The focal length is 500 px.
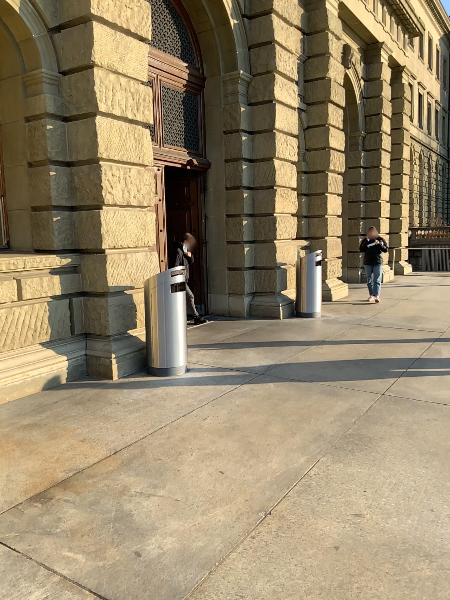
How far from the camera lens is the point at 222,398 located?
194 inches

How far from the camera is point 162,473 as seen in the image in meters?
3.44

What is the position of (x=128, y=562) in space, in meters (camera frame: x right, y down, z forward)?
(-0.49, 1.37, 2.54)

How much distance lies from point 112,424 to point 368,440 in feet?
6.97

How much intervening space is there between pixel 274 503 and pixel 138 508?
83 centimetres

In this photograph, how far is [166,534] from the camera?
2.76 metres

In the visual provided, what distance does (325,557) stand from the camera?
2551 mm

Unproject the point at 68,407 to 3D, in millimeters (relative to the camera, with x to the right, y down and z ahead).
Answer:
(-1458, 1069, 4648)

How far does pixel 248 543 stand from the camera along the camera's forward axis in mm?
2670

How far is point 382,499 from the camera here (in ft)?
10.0

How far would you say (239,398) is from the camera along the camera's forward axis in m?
4.92

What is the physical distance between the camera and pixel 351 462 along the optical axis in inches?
140

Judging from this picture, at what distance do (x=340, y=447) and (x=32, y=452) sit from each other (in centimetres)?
231

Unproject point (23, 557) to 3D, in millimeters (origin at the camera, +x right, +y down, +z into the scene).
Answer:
(-1048, 1381, 2598)

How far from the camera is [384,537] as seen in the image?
2701 millimetres
